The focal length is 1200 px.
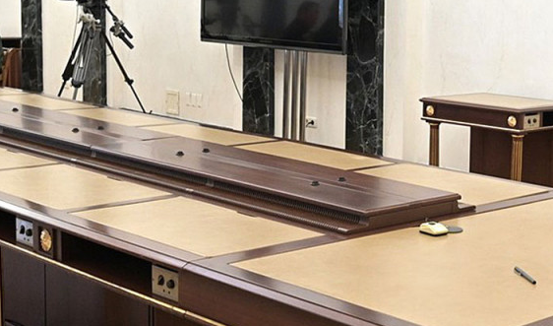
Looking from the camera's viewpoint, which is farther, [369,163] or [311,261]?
[369,163]

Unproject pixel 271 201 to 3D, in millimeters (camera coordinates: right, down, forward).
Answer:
(-14, 104, 3248)

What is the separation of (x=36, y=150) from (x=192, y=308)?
1800 mm

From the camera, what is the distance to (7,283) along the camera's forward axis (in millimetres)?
4423

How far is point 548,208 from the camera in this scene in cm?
327

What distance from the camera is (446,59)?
22.4 feet

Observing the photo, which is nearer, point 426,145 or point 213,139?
point 213,139

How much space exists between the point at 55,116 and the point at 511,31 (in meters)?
2.63

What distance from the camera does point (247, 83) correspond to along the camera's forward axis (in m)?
8.14

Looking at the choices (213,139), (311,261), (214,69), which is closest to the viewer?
(311,261)

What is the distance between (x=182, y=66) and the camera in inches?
346

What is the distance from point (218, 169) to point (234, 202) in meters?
0.32

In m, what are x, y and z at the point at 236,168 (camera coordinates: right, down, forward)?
(-0.12, 0.02, 3.63)

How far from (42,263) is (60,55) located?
5942 mm

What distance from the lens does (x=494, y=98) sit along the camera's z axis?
20.4 ft

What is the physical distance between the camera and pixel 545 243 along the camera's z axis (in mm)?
2829

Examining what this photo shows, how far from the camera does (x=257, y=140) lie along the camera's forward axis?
14.9ft

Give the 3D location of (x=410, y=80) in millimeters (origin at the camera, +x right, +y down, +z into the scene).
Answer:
(786, -485, 6991)

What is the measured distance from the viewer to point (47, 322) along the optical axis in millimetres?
4181

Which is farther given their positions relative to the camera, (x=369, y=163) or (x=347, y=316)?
(x=369, y=163)

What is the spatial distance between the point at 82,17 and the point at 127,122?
3.98 m

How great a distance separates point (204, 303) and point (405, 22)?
459cm

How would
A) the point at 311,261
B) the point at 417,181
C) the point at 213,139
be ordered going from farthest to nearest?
the point at 213,139, the point at 417,181, the point at 311,261
